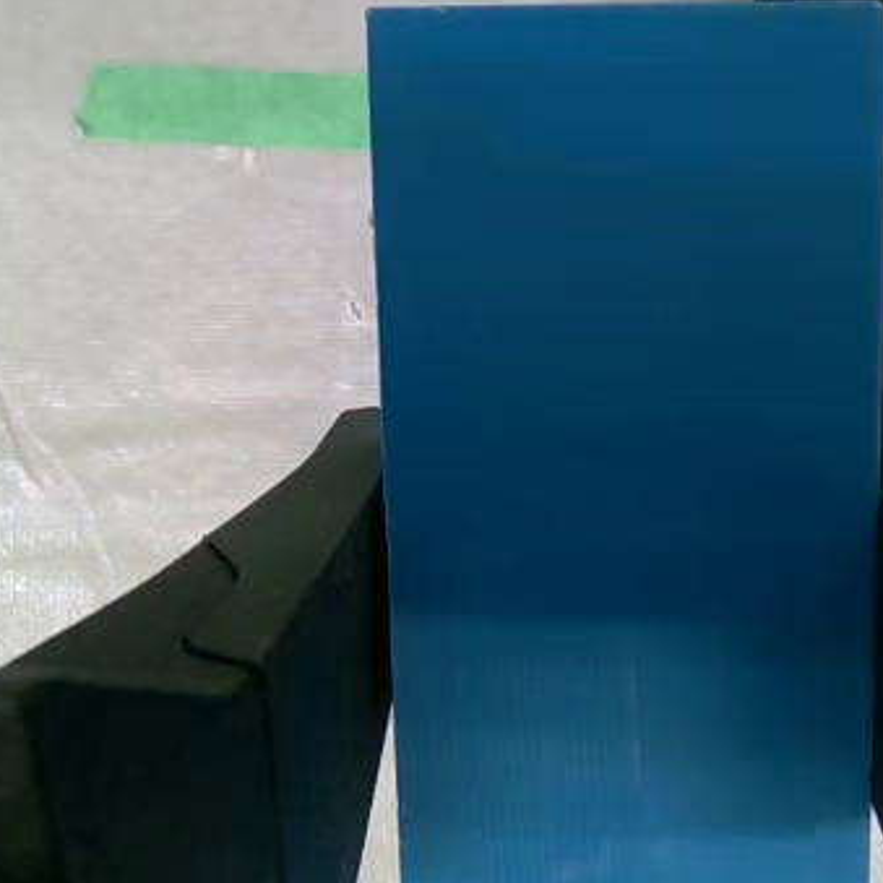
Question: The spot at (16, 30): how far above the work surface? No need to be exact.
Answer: Its height is 0 centimetres.

